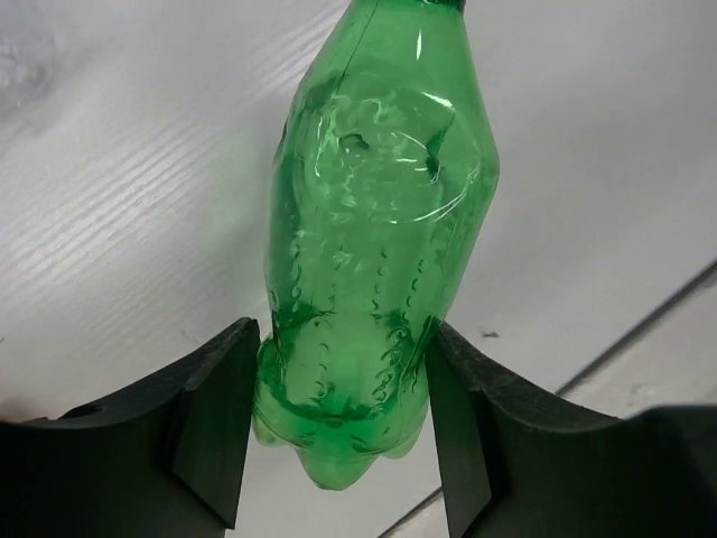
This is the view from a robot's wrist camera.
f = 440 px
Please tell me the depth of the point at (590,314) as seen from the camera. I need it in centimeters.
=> 30.0 centimeters
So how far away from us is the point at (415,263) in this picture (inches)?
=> 4.4 inches
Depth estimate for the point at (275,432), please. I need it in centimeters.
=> 13.0 centimeters
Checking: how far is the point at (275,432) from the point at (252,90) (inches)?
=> 6.4 inches
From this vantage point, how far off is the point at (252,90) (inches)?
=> 8.4 inches
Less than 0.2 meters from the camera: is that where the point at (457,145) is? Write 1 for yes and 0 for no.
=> 1
